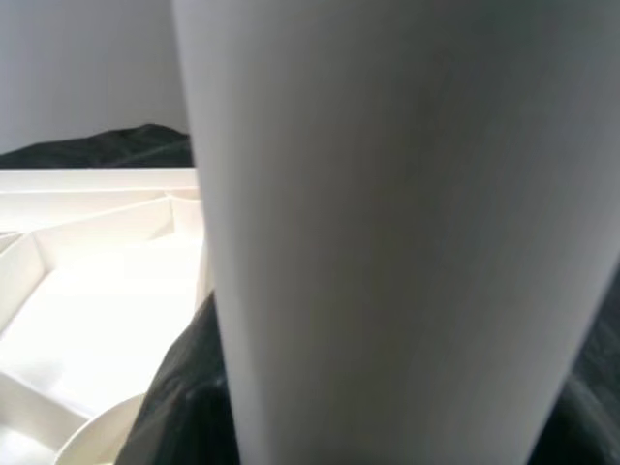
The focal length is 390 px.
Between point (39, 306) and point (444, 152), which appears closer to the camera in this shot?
point (444, 152)

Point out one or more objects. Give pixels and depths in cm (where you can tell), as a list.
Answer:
- pale wall (87, 69)
- white table leg (387, 224): 4.8 cm
- tabletop (97, 281)

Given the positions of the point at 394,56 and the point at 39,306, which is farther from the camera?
the point at 39,306

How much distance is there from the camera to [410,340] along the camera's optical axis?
0.178 ft

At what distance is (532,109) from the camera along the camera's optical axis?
1.69 inches

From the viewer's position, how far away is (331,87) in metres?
0.043

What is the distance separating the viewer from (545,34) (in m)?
0.040

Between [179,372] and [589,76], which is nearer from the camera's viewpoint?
[589,76]

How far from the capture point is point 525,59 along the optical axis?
0.041 metres

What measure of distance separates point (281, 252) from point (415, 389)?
0.029 meters

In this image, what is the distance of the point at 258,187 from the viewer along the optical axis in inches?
2.00

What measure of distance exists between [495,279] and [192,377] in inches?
1.85

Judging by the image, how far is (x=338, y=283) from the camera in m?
0.051

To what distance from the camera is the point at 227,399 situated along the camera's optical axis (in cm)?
6.4

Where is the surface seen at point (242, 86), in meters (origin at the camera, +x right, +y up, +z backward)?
(-0.008, 0.017, -0.046)

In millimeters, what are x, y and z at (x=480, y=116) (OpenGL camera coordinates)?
(19, 12, -43)

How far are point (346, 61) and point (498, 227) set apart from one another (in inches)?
1.05

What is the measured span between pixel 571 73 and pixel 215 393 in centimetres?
6.4
